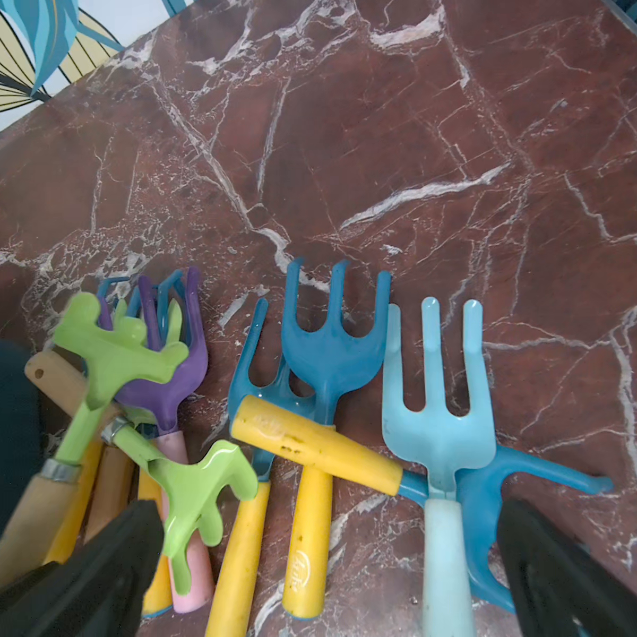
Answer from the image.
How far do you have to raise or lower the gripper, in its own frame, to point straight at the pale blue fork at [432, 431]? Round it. down by 6 centimetres
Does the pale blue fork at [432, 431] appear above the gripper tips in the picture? yes
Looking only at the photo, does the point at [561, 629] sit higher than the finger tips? no
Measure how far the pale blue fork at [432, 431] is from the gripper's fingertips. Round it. 12 centimetres
